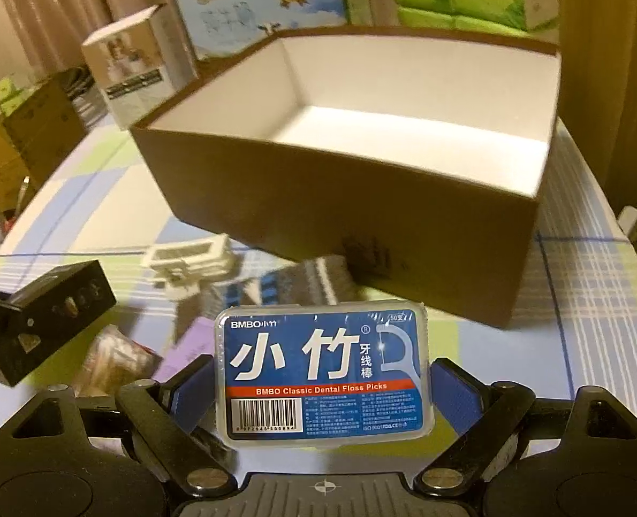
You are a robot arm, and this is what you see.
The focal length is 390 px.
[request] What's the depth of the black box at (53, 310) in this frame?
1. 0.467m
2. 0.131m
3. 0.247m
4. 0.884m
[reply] 3
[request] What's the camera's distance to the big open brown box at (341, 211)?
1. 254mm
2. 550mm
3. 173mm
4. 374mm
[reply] 1
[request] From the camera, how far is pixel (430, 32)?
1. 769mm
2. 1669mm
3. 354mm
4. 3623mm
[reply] 3
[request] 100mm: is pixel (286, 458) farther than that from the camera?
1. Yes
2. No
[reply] 1
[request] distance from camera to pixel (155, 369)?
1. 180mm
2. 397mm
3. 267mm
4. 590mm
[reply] 3
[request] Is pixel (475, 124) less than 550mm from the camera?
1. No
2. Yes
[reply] 2
